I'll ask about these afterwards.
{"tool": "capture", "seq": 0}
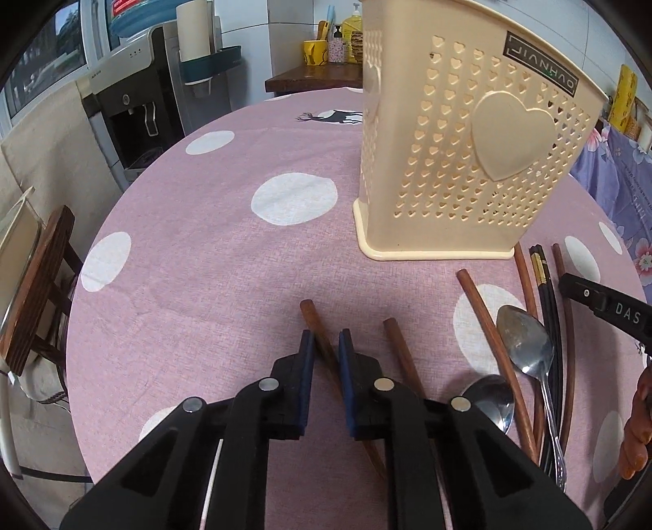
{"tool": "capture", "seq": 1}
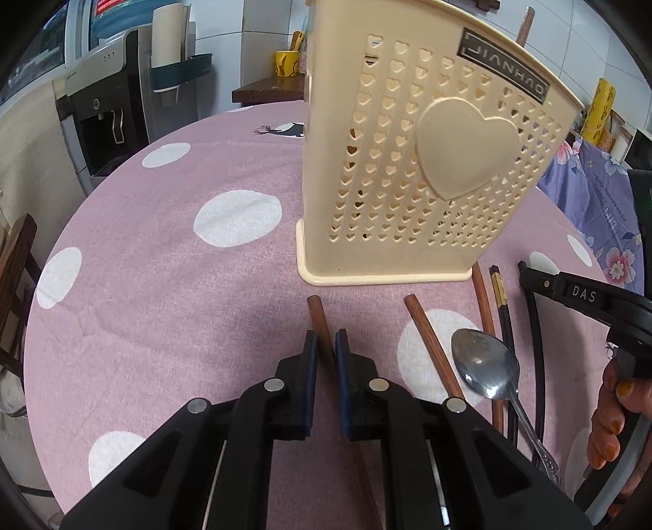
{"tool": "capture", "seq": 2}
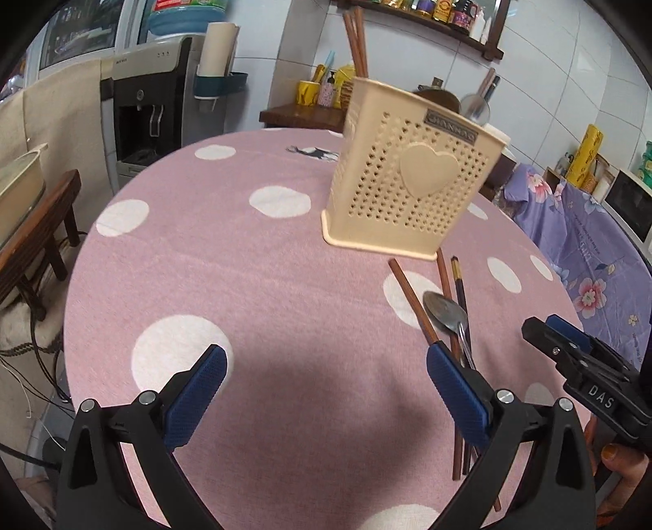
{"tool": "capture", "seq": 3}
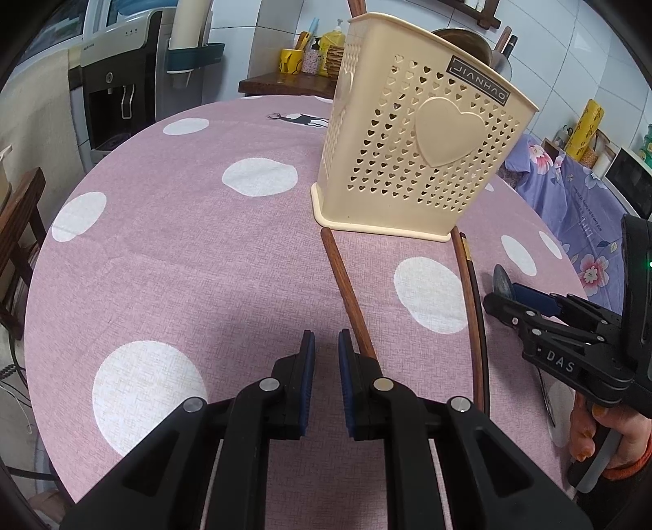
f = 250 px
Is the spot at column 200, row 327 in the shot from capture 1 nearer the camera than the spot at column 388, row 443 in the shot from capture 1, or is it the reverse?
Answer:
From the camera's viewpoint, the closer of the spot at column 200, row 327 in the shot from capture 1 and the spot at column 388, row 443 in the shot from capture 1 is the spot at column 388, row 443 in the shot from capture 1.
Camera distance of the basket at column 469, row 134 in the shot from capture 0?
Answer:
The basket at column 469, row 134 in the shot from capture 0 sits 3.3 inches from the camera.
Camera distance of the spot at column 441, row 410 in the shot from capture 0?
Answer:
The spot at column 441, row 410 in the shot from capture 0 sits 2.6 inches from the camera.
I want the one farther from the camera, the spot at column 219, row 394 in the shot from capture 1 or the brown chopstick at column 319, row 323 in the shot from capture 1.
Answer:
Checking the spot at column 219, row 394 in the shot from capture 1 against the brown chopstick at column 319, row 323 in the shot from capture 1, the farther from the camera turns out to be the brown chopstick at column 319, row 323 in the shot from capture 1.
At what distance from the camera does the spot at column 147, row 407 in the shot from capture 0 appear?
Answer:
The estimated depth of the spot at column 147, row 407 in the shot from capture 0 from the camera is 4.0 inches.
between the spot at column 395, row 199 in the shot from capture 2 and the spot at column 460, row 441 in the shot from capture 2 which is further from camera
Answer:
Between the spot at column 395, row 199 in the shot from capture 2 and the spot at column 460, row 441 in the shot from capture 2, the one lying at greater depth is the spot at column 395, row 199 in the shot from capture 2.
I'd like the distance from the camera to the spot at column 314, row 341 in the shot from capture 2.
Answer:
Measured from the camera, the spot at column 314, row 341 in the shot from capture 2 is 6.6 inches away.
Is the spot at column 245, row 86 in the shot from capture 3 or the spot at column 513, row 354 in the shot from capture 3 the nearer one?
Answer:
Between the spot at column 245, row 86 in the shot from capture 3 and the spot at column 513, row 354 in the shot from capture 3, the one closer to the camera is the spot at column 513, row 354 in the shot from capture 3.
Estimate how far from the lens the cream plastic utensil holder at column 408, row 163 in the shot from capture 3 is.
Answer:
Along the camera's viewing axis, the cream plastic utensil holder at column 408, row 163 in the shot from capture 3 is 5.9 inches out.
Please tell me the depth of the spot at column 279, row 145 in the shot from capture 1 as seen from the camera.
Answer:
The image puts the spot at column 279, row 145 in the shot from capture 1 at a depth of 10.6 inches.
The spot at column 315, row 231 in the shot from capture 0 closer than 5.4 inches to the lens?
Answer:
nope
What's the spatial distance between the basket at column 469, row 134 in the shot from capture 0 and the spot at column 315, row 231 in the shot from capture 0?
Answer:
Measured point to point, the basket at column 469, row 134 in the shot from capture 0 and the spot at column 315, row 231 in the shot from capture 0 are 4.7 inches apart.
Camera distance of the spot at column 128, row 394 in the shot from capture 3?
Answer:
The estimated depth of the spot at column 128, row 394 in the shot from capture 3 from the camera is 3.4 inches.
